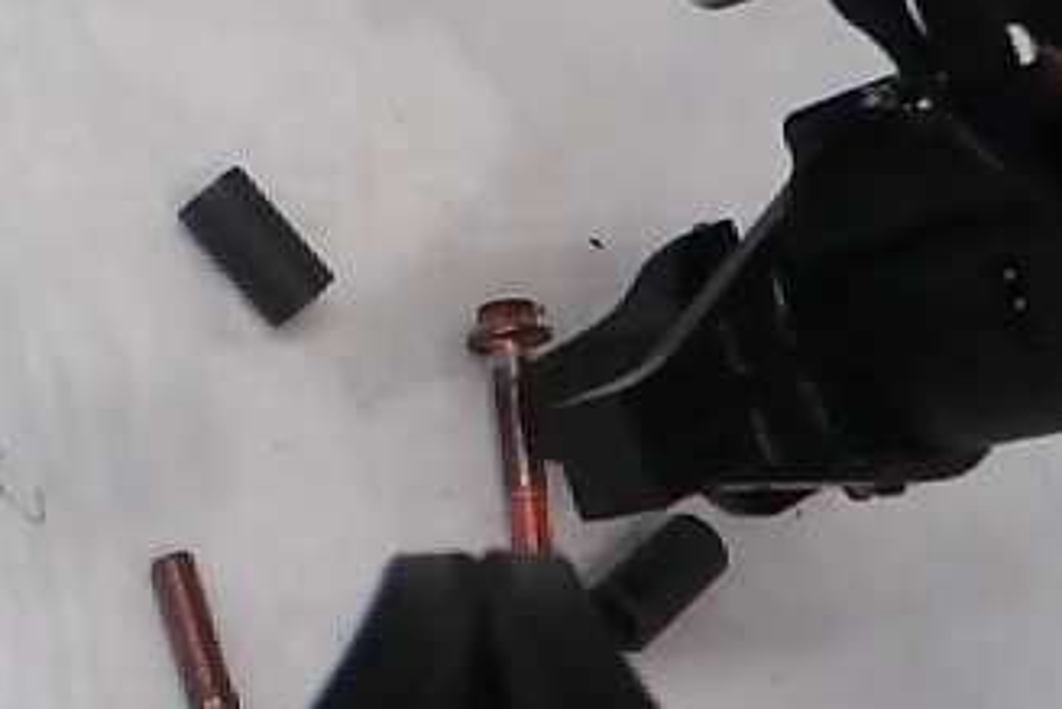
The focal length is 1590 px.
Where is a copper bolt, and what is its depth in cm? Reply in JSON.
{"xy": [513, 328], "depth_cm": 38.3}
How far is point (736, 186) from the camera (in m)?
0.457
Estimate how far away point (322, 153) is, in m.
0.386
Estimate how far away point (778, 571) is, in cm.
41.1
